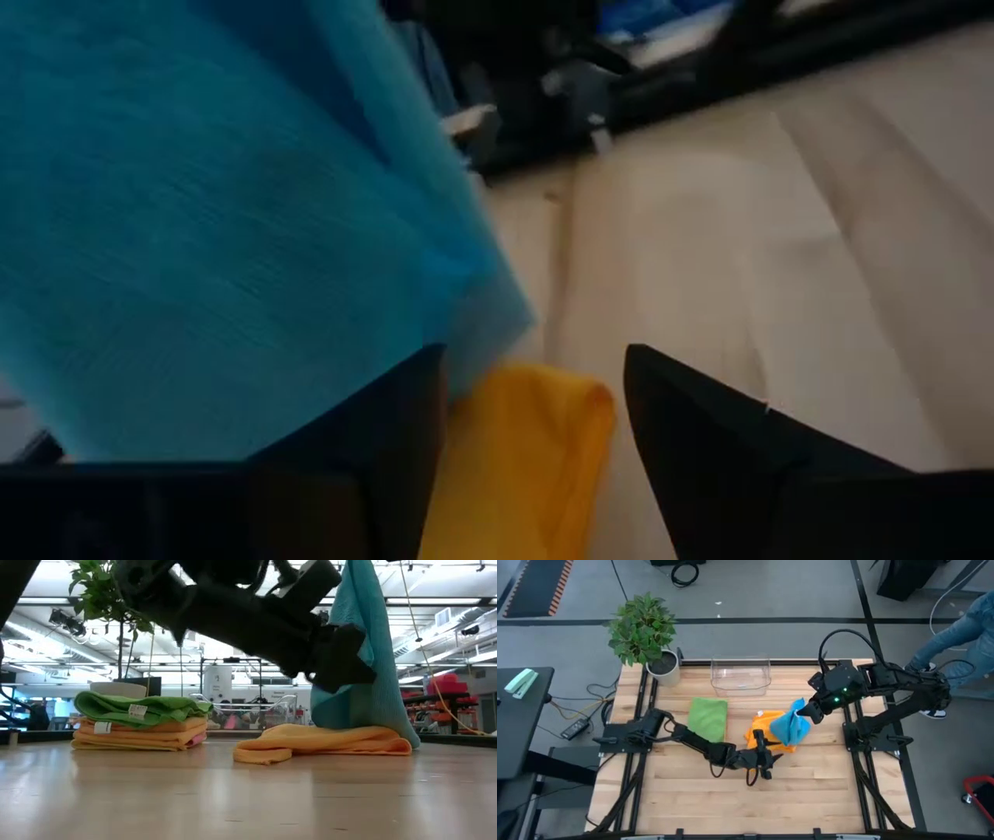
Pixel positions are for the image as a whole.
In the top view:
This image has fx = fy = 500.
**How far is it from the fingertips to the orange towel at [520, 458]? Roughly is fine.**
9 centimeters.

